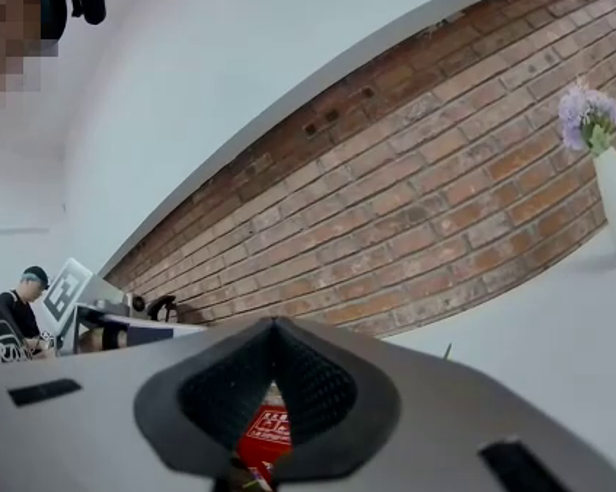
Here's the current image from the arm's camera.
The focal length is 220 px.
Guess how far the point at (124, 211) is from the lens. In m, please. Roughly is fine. 0.86m.
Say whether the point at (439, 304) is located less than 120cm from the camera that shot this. Yep.
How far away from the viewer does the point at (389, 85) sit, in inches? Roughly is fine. 20in.
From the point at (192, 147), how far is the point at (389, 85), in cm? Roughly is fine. 64cm.
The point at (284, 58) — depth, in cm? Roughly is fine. 45cm.
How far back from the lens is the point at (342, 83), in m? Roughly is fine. 0.54m.
